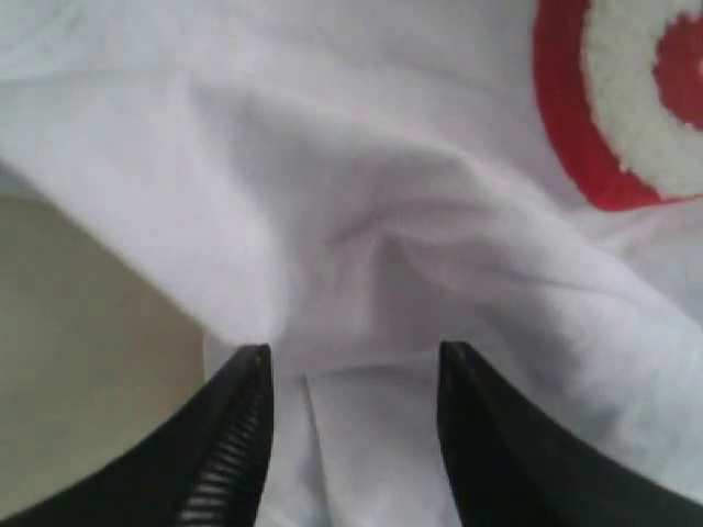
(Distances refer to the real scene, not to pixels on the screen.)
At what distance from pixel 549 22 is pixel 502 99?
0.019 metres

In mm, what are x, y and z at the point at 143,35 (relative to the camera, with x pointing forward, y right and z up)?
(134, -50, 50)

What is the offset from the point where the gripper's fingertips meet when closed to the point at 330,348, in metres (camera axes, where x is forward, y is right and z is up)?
(0.032, -0.007, 0.001)

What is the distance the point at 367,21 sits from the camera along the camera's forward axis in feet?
0.440

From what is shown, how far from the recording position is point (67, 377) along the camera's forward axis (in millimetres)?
163

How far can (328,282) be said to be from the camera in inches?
5.88

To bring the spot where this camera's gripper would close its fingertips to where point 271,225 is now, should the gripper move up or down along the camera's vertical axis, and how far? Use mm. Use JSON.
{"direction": "up", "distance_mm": 36}

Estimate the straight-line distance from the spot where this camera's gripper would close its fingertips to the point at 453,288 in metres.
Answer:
0.040

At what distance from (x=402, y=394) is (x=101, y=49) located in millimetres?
121

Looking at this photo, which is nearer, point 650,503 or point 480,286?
point 650,503

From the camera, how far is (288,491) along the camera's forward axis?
0.159 meters

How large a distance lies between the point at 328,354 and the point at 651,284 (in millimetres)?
88

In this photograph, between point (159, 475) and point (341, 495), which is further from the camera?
point (341, 495)

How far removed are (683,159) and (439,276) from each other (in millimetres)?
62

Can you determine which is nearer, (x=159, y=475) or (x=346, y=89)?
(x=159, y=475)

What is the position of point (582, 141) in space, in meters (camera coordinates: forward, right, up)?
(0.126, 0.054, 0.023)

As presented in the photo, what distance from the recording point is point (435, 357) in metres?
0.152

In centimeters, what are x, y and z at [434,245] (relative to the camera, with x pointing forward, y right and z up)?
(14.1, 2.2, -0.2)

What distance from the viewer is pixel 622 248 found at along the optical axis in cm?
14.3

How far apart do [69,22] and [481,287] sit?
0.120 metres

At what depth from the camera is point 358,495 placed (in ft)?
0.509

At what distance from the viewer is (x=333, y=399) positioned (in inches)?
6.18

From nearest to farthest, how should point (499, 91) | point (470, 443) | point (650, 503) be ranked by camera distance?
1. point (650, 503)
2. point (470, 443)
3. point (499, 91)

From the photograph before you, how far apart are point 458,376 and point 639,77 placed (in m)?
0.076

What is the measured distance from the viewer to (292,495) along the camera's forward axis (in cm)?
15.9

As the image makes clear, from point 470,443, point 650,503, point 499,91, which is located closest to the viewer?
point 650,503

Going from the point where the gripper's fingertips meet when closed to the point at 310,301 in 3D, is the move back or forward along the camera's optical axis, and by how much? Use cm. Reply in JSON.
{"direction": "forward", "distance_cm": 3.0}
